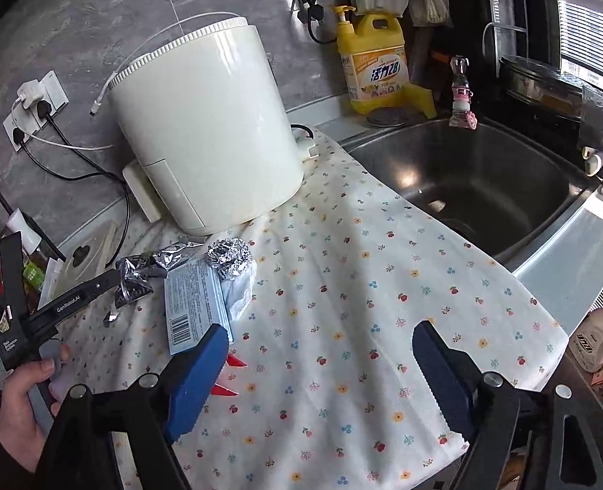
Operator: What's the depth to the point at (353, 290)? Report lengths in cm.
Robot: 24.2 centimetres
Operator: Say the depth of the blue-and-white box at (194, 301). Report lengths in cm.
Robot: 26.3 centimetres
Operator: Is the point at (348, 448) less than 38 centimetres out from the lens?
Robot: Yes
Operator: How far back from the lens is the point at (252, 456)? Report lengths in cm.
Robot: 16.9 centimetres
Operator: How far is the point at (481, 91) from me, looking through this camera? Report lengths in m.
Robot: 0.391 metres
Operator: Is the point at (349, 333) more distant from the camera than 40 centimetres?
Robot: No
